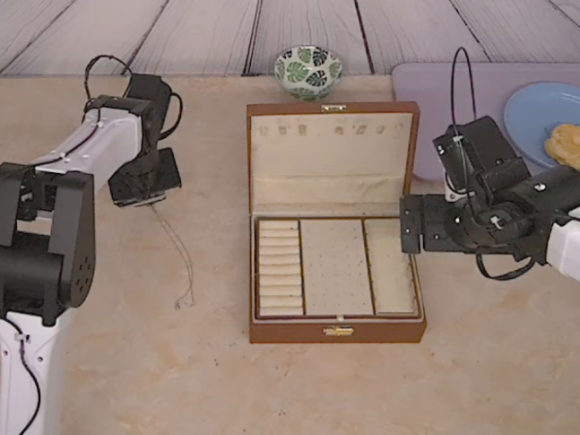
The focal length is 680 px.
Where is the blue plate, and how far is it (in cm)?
(530, 118), 113.1 cm
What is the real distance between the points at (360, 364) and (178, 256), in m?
0.301
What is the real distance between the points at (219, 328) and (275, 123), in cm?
29.3
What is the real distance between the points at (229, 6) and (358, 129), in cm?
35.8
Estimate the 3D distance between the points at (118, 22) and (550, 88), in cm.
76.6
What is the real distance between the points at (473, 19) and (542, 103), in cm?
18.9
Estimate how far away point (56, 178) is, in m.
0.640
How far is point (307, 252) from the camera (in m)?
0.933
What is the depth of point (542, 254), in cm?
58.2
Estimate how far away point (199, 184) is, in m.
1.092
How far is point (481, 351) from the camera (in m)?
0.907
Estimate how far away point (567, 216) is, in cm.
56.3
